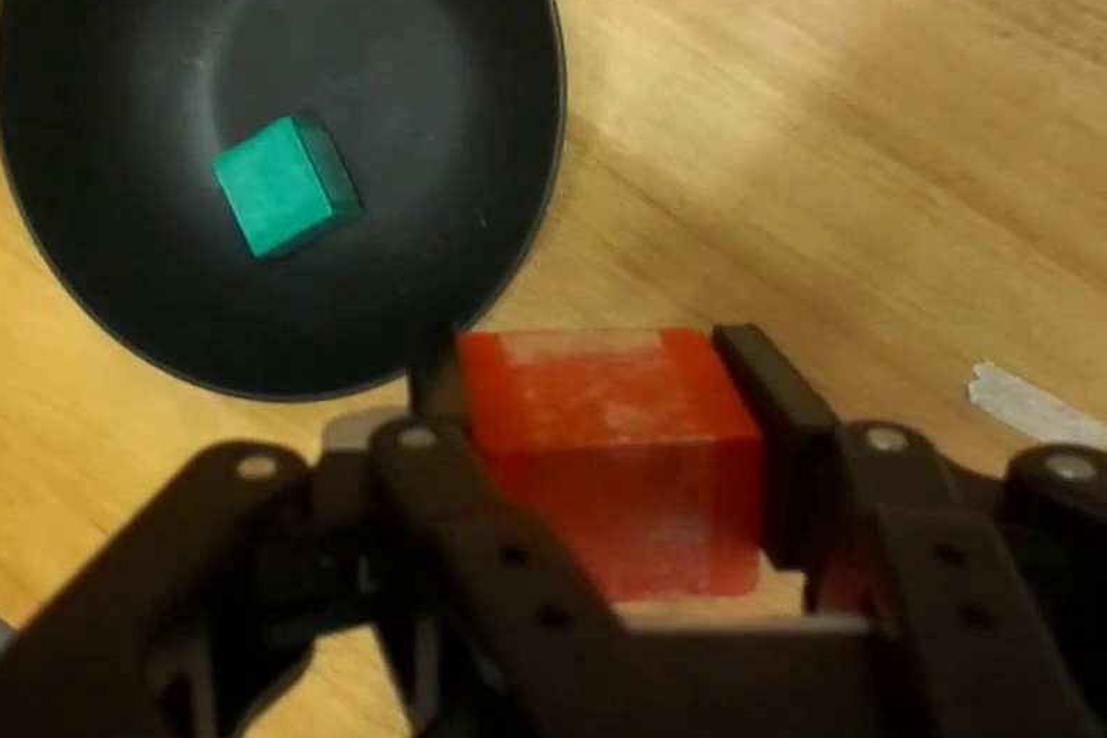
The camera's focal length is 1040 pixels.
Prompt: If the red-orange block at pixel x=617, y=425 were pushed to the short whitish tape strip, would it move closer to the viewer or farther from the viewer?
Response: Farther.

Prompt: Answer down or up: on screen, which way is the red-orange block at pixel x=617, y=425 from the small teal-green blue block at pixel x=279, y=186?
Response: Down.

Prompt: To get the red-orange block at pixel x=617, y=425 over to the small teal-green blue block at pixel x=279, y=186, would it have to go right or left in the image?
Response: Left.

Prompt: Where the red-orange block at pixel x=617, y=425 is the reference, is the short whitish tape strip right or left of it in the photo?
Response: Right.

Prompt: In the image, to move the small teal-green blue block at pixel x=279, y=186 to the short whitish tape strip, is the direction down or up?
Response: Down.

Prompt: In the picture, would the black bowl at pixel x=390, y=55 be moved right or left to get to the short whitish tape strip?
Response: Right.

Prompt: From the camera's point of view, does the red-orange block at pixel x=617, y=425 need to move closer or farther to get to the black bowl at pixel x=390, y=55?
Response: Farther.

